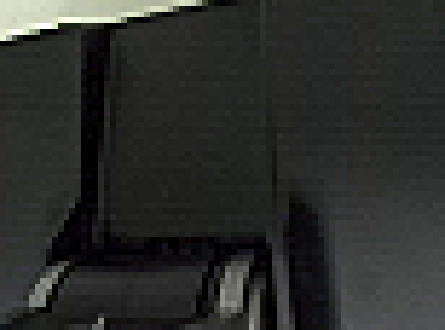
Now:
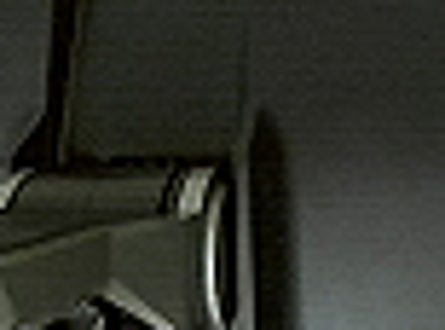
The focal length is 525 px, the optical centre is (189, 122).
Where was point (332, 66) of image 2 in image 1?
[364, 149]
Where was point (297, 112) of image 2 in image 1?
[332, 197]
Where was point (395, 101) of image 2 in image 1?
[432, 182]
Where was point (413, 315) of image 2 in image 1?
out of view
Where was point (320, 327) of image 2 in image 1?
out of view
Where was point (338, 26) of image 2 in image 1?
[366, 107]
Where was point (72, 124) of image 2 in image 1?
[106, 209]
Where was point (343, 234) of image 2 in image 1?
[389, 323]
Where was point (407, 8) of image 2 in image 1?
[435, 88]
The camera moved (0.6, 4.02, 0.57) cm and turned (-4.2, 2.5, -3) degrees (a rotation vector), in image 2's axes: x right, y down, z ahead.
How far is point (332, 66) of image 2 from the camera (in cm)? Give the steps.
Same point in image 1: (364, 149)
Lens distortion: small
With the camera's turn undone = (364, 149) rotated by (4.2, -2.5, 3) degrees = (338, 119)
Disparity in y = 119 - 66 = 53 px
Pixels from centre = 119 - 122 = -3 px
Depth = (focal length * move down - pixels from centre * move ahead) / disparity = (525 * 4.02 - (-3) * 0.57) / 53 = (2110.5 - (-1.71)) / 53 = 2112.21 / 53 = 39.9 cm
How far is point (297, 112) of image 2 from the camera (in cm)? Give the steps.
Same point in image 1: (332, 197)
Lens distortion: small
With the camera's turn undone = (332, 197) rotated by (4.2, -2.5, 3) degrees = (304, 164)
Disparity in y = 164 - 112 = 52 px
Pixels from centre = 164 - 122 = 42 px
Depth = (focal length * move down - pixels from centre * move ahead) / disparity = (525 * 4.02 - 42 * 0.57) / 52 = (2110.5 - 23.94) / 52 = 2086.56 / 52 = 40.1 cm
